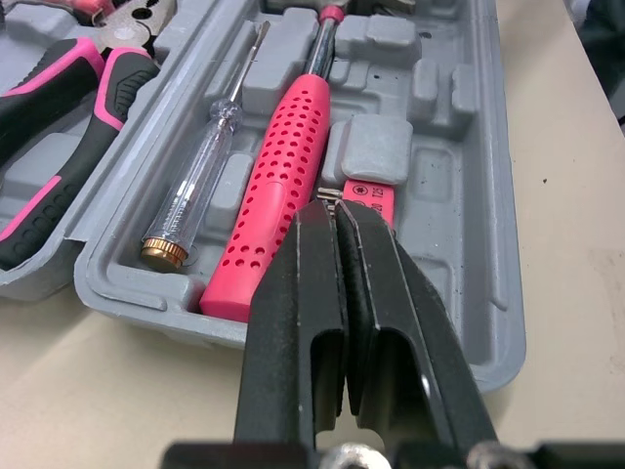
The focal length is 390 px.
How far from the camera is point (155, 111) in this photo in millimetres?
136

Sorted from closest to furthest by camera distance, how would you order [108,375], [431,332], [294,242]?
[431,332] < [294,242] < [108,375]

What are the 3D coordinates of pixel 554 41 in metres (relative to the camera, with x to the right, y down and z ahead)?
(0.137, -0.110, 0.212)

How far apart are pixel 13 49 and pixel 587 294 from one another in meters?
0.264

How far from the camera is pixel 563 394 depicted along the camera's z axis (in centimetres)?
10.3

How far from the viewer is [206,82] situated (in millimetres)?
148

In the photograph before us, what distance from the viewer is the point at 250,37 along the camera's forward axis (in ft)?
0.556

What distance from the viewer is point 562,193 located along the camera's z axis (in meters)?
0.146

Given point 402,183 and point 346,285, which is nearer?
point 346,285

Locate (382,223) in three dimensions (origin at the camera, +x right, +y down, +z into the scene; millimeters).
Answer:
(16, -3, 89)

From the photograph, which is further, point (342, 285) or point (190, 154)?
point (190, 154)

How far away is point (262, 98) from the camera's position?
5.97 inches

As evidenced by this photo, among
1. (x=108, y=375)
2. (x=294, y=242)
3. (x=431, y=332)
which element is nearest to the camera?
(x=431, y=332)

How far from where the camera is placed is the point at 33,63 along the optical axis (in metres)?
0.175

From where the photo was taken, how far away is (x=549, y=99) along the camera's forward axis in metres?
0.183

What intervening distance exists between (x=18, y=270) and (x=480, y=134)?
0.501 feet

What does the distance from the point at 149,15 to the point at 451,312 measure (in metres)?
0.183

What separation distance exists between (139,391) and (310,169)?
84mm

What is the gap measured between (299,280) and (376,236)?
0.072 feet

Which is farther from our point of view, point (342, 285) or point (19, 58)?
point (19, 58)

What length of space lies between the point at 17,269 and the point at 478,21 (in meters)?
0.201

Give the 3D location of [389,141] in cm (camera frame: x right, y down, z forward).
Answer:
(2.6, -3.2, 12.9)

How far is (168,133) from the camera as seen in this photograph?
0.129 metres
